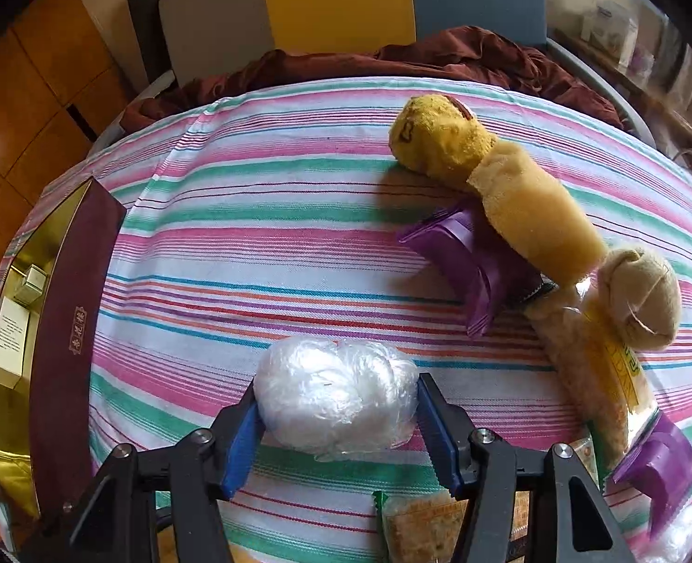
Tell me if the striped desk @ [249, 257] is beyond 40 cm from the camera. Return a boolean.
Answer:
False
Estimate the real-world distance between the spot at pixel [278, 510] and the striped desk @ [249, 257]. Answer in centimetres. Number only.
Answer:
13.2
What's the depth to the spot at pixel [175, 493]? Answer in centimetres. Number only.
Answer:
4.4
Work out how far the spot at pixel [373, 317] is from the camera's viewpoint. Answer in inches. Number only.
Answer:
5.2
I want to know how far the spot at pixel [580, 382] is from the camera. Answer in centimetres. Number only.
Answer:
9.1
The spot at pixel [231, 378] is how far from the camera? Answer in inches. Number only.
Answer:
4.9
